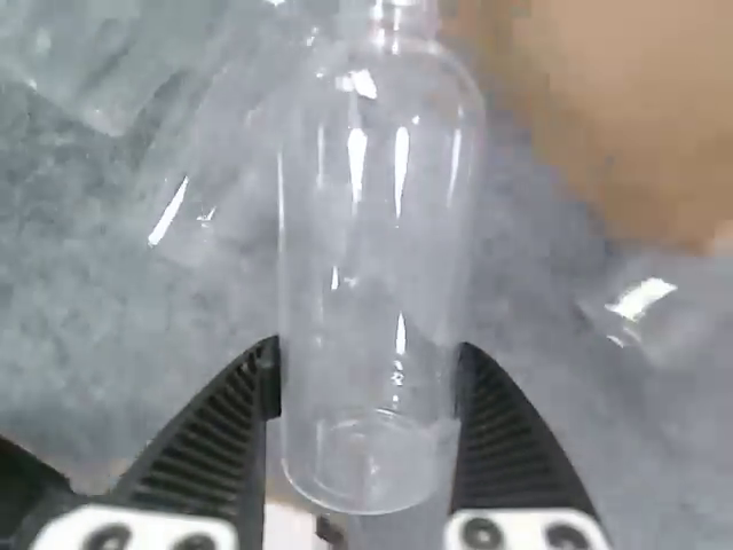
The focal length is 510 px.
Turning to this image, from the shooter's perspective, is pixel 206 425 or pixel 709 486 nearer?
pixel 206 425

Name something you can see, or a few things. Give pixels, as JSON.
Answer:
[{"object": "clear bottle", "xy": [379, 228]}]

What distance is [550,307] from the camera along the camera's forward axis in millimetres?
215

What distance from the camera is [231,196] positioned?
0.637ft

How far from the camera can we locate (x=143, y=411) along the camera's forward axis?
0.210 m

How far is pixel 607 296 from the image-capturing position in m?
0.216

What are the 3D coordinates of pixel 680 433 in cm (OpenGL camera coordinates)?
(13.8, -7.2, -23.6)

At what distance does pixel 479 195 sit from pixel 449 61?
50 millimetres

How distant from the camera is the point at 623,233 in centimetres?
21.0

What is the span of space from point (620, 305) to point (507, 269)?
0.169 feet

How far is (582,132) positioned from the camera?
0.197 metres

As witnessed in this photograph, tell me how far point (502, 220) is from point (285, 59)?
0.101 meters

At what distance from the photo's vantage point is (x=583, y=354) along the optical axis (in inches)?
8.74

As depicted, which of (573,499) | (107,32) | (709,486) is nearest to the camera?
(573,499)

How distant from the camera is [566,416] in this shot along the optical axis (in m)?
0.229

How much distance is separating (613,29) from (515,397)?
14.8cm

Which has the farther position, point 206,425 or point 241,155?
point 241,155

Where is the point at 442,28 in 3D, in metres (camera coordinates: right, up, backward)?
(0.023, 0.087, -0.183)
